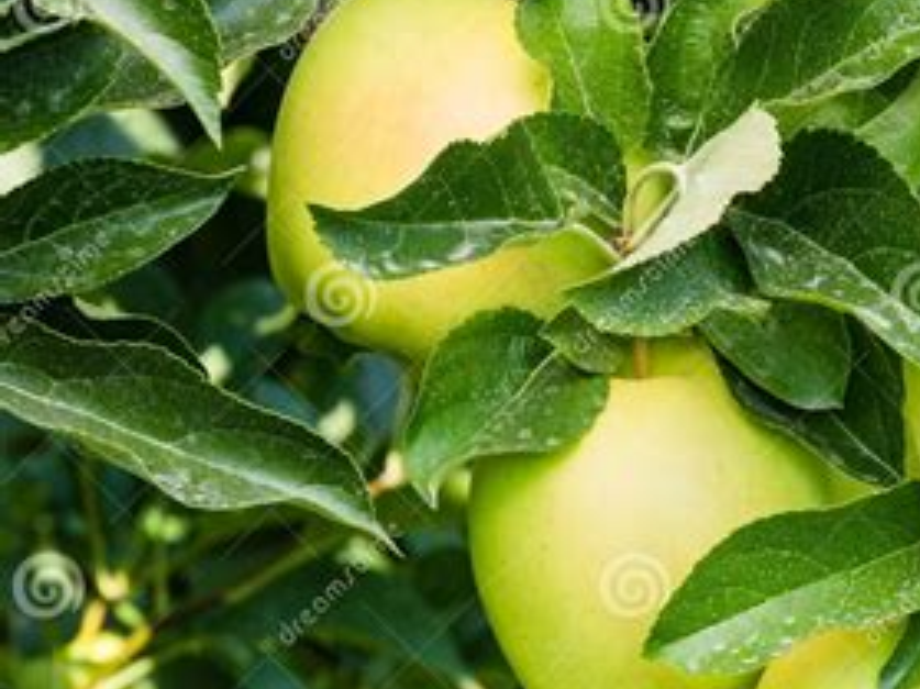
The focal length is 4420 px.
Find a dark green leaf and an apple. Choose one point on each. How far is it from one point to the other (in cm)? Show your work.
Dark green leaf: at (496, 400), depth ≈ 91.9 cm
Apple: at (628, 548), depth ≈ 92.6 cm
Offset across the image ≈ 4.1 cm
Depth offset = 92.6 - 91.9 = 0.7 cm
Total distance = √(offset across the image² + depth offset²) = √(4.1² + 0.7²) = 4.2 cm
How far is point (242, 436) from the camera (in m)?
0.897
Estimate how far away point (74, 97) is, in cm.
89.6
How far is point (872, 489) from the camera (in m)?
0.966
